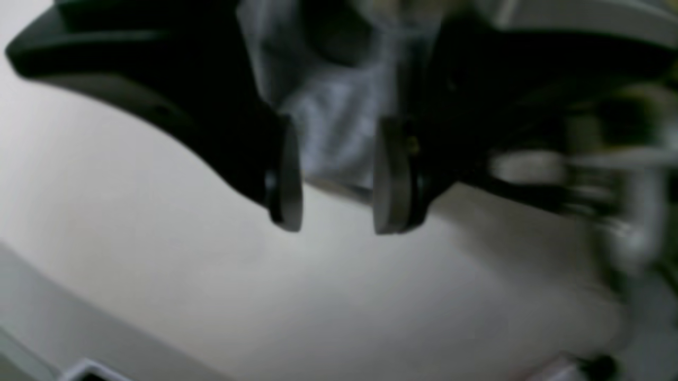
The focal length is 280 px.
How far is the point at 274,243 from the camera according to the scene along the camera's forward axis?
328mm

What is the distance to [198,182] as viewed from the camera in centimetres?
28.0

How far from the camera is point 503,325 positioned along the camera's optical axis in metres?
0.47

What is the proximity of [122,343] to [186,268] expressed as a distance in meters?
0.14

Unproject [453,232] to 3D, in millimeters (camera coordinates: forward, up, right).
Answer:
(368, -54, 148)

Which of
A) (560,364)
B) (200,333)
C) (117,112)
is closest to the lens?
(117,112)

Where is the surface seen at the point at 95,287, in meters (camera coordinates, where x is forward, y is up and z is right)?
(0.311, -0.105, -0.265)

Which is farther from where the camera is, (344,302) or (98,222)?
(344,302)

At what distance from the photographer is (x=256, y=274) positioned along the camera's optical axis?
34.4 centimetres

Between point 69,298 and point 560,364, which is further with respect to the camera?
point 560,364

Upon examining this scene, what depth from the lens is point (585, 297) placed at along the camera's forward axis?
48.1 cm

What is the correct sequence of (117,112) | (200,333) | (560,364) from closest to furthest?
(117,112), (200,333), (560,364)

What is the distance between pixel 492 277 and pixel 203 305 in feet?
1.30

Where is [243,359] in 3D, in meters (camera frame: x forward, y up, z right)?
(0.406, -0.239, -0.135)

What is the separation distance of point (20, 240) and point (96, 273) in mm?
75

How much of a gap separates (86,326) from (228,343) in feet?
0.54

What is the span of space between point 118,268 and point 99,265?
0.69 inches

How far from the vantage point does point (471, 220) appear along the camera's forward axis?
14.31 inches

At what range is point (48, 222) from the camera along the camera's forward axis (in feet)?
0.89

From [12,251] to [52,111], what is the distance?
16.5 centimetres

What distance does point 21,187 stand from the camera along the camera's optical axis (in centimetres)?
25.2

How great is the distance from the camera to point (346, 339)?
1.397ft

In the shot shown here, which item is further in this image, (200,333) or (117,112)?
(200,333)
